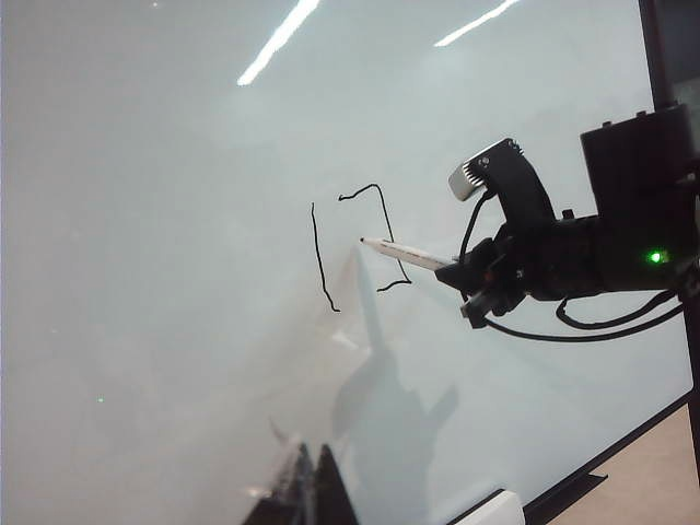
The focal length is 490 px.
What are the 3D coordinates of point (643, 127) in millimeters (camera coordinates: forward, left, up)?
(287, -164, 78)

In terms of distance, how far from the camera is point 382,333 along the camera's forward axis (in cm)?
56.0

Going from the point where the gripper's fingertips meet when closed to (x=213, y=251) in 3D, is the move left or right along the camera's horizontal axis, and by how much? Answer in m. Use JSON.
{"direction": "left", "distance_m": 0.130}

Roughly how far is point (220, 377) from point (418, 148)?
0.328 m

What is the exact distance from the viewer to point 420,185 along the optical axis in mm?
572

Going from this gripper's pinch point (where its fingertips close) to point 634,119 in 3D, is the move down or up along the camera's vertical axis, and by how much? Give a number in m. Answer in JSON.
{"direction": "up", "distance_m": 0.122}

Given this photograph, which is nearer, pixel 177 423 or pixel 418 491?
pixel 177 423

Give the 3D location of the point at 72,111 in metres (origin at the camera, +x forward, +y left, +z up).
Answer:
(0.416, 0.239, 0.127)

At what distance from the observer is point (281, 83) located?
492 mm

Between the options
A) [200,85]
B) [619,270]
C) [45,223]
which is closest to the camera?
[619,270]

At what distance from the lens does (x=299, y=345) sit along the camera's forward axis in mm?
517

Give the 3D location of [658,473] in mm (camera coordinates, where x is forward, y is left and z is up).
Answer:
(1604, -965, -675)

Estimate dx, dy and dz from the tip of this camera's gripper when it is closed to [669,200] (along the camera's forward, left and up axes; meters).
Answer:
(0.198, -0.191, 0.075)

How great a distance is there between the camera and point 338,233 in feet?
1.738

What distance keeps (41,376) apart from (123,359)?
0.063 m

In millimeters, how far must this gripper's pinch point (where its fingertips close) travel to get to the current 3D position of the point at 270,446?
448

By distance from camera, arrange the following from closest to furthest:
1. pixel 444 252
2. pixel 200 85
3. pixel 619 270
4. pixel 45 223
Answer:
pixel 619 270, pixel 45 223, pixel 200 85, pixel 444 252

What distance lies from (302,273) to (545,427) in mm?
414

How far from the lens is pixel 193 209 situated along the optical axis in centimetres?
46.3

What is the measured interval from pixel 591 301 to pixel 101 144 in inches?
25.22

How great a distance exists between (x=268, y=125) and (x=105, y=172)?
0.502 ft

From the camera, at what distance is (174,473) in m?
0.470

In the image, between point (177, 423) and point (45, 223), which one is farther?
point (177, 423)

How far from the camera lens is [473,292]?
1.343 ft

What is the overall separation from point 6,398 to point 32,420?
0.028 metres

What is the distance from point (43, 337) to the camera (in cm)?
41.7
